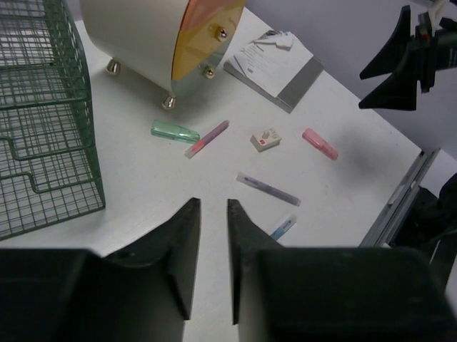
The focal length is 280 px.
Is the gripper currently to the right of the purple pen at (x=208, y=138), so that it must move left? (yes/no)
yes
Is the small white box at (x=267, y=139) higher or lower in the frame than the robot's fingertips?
higher
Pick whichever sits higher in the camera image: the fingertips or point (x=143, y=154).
point (x=143, y=154)
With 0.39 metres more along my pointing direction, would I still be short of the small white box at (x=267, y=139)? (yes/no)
no
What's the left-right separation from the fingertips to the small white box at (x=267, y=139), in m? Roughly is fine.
right by 0.09 metres
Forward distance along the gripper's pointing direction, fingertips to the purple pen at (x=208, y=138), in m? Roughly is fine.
0.29 metres
